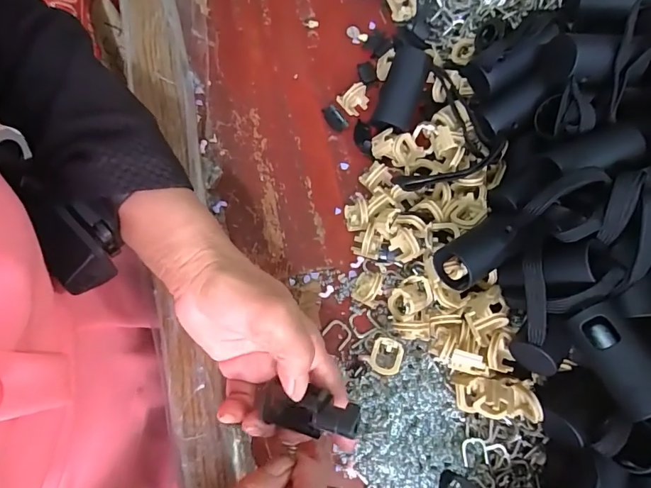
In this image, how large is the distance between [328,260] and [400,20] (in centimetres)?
22.0

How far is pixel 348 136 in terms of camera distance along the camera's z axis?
35.3 centimetres

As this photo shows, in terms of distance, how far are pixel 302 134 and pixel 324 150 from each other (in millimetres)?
23

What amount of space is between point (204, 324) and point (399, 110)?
0.680 feet

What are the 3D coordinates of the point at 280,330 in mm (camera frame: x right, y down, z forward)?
(-22, 42, 209)

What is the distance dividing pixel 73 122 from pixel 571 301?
0.30 metres

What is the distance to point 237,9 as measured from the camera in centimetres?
37.7

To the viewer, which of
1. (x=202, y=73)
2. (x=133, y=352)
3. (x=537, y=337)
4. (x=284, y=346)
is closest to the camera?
(x=284, y=346)

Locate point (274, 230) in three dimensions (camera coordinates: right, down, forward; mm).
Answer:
(-39, -11, 332)

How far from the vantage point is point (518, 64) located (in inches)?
11.98

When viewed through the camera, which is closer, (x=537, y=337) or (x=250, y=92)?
(x=537, y=337)

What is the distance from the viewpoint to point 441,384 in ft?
0.97

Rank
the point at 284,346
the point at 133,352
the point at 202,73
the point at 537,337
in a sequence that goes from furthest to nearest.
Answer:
the point at 202,73 > the point at 133,352 > the point at 537,337 > the point at 284,346

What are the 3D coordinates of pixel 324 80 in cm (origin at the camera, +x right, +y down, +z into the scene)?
(-0.1, -13.8, 36.4)

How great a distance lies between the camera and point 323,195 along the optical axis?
34.2cm

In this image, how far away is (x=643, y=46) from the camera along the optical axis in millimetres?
277

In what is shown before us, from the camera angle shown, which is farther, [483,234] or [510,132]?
[510,132]

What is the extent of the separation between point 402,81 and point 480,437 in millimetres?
262

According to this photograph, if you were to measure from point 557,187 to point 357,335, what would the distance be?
16.4 cm

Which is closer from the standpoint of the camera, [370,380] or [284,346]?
[284,346]

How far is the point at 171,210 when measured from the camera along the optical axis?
234 mm

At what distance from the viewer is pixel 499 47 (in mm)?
295

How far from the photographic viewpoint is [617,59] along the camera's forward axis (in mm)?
272
